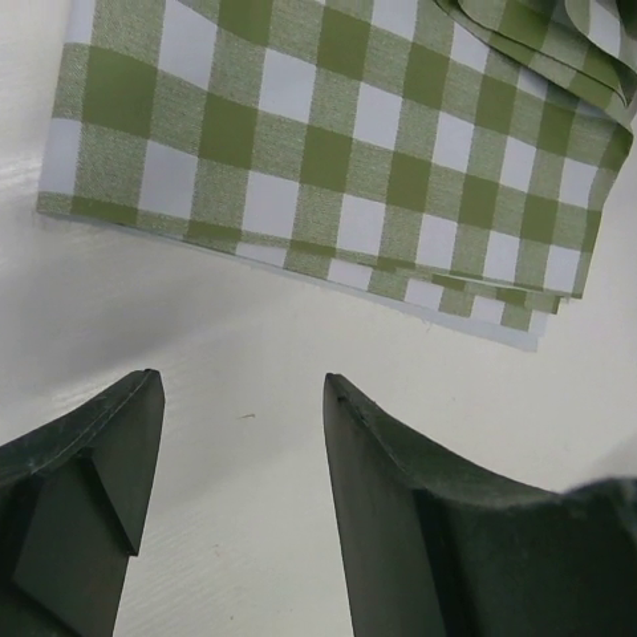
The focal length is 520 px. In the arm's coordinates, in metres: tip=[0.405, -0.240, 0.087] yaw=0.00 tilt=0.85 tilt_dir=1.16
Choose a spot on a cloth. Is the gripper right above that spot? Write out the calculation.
Cloth: pixel (424, 153)
Going straight down, the gripper lands at: (172, 345)
Error right in the picture ≈ 0.120 m
Error up in the picture ≈ 0.085 m
Picture right, in the arm's axes = (cos(yaw), sin(yaw)) = (cos(0.00), sin(0.00)) = (1.000, 0.000)
Picture up, in the arm's axes = (-sin(yaw), cos(yaw)) = (0.000, 1.000)
Move = error right × picture right + error up × picture up = 0.120 × (1.000, 0.000) + 0.085 × (0.000, 1.000) = (0.120, 0.085) m
New position = tip + move = (0.405, -0.240) + (0.120, 0.085) = (0.525, -0.155) m
Length of the move = √(0.120² + 0.085²) = 0.147 m
Lined up (within 0.02 m)? 0.147 ≥ 0.02, so no
